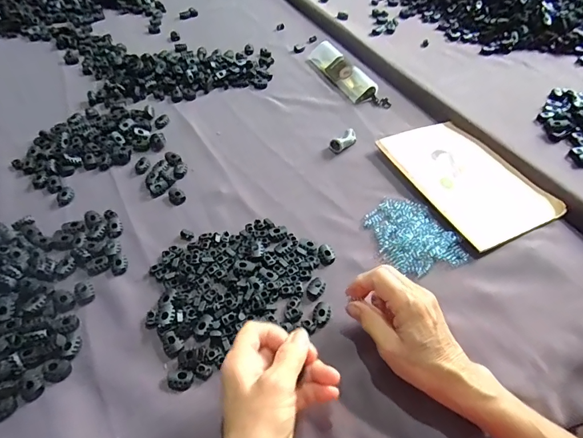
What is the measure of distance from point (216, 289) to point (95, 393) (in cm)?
13.5

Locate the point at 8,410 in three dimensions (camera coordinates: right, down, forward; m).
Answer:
(-0.235, 0.159, 0.326)

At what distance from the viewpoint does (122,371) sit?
35.1 cm

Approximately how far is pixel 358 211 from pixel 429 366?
21.7cm

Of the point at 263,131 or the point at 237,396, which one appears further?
the point at 263,131

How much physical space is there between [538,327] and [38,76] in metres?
0.799

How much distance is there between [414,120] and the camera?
616mm

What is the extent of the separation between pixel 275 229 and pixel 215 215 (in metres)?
0.078

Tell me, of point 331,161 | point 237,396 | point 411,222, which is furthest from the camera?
point 331,161

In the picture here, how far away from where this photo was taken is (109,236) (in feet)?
1.451

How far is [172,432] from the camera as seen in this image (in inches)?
12.52

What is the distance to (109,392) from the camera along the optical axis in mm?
337

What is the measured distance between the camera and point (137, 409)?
328 mm

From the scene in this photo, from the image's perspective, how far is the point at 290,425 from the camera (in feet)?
0.817

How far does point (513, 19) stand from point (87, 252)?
0.832 meters

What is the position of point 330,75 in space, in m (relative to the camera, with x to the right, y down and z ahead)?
(0.067, -0.249, 0.673)

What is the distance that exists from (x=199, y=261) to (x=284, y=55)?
47.3cm

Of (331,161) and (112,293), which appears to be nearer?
(112,293)

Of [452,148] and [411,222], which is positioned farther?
[452,148]

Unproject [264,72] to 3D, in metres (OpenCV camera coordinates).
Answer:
(-0.047, -0.253, 0.674)

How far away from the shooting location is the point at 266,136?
0.571 metres

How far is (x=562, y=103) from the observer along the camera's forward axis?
1.969 ft

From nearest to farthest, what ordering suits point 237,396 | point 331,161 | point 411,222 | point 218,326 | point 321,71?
1. point 237,396
2. point 218,326
3. point 411,222
4. point 331,161
5. point 321,71
